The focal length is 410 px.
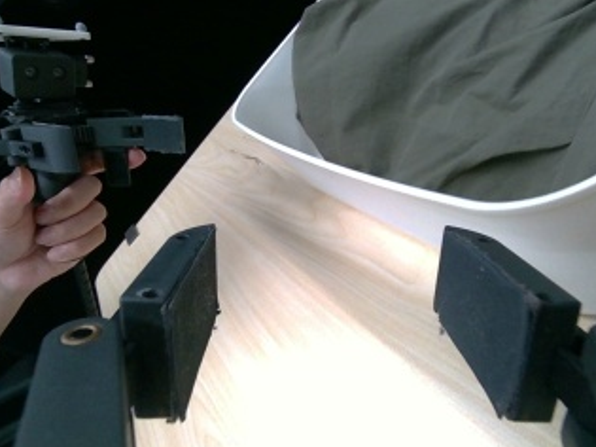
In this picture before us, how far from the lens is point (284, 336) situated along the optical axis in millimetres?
283

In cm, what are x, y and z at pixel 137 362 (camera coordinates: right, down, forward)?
(-2.6, 2.2, 6.5)

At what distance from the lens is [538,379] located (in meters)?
0.07

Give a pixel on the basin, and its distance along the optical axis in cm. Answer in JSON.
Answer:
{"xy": [549, 232], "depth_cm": 12.4}

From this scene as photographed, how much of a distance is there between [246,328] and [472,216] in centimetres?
21.9

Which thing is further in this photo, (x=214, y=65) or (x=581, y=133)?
(x=214, y=65)

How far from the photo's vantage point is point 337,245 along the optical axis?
0.30 metres

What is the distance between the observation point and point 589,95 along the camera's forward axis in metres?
0.15

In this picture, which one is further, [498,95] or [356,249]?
[356,249]

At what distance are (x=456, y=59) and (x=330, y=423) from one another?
0.21 metres

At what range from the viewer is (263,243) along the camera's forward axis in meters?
0.36

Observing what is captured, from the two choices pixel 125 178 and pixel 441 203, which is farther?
pixel 125 178

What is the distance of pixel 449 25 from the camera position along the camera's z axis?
250mm

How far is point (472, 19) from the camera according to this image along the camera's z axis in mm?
243

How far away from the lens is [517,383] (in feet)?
0.24

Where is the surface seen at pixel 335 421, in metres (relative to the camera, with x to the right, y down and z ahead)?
(0.020, 0.107, 0.222)

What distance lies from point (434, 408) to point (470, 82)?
0.17 m
